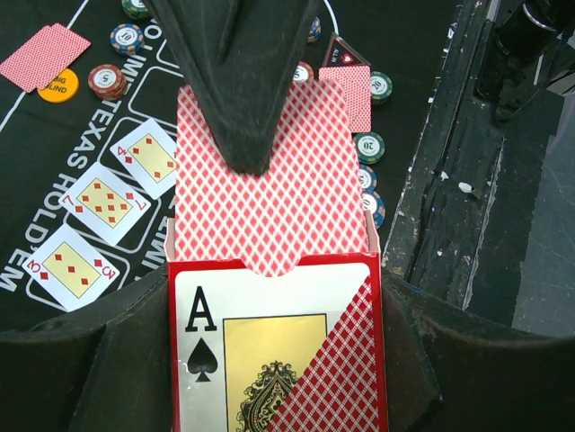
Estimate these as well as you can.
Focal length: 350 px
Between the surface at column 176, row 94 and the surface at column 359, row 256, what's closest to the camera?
The surface at column 359, row 256.
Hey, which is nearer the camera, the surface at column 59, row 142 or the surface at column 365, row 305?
The surface at column 365, row 305.
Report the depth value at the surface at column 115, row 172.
40.8cm.
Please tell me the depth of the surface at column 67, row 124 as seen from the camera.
42.1cm.
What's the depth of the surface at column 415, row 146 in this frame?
43.6cm.
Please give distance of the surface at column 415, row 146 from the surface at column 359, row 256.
37.1cm.
